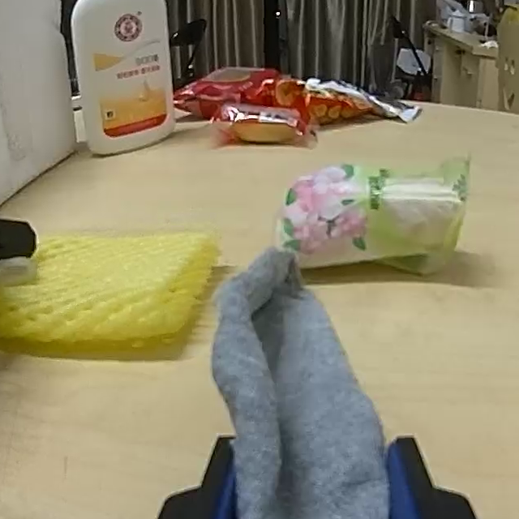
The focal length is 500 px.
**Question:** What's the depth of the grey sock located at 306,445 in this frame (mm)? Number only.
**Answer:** 117

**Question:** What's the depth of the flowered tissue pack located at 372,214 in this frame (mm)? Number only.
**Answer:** 188

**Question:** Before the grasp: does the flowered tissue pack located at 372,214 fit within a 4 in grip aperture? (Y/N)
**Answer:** Y

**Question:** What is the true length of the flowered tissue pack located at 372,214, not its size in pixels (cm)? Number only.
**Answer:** 7.2

